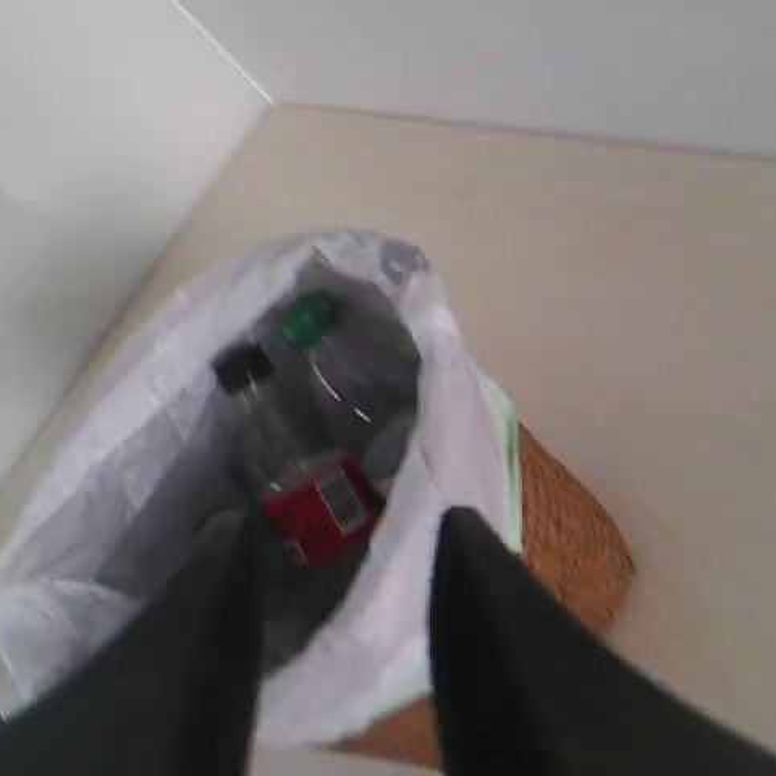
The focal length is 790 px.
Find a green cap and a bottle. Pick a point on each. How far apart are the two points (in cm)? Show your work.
Green cap: pixel (312, 316), depth ≈ 42.3 cm
Bottle: pixel (317, 497), depth ≈ 44.5 cm
Offset in the image plane ≈ 10.0 cm
Depth offset = 44.5 − 42.3 = 2.2 cm
Distance = √(offset in the image plane² + depth offset²) = √(10.0² + 2.2²) = 10.2 cm
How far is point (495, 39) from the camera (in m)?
0.582
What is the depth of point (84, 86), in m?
0.859
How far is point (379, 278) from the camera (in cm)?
35.2
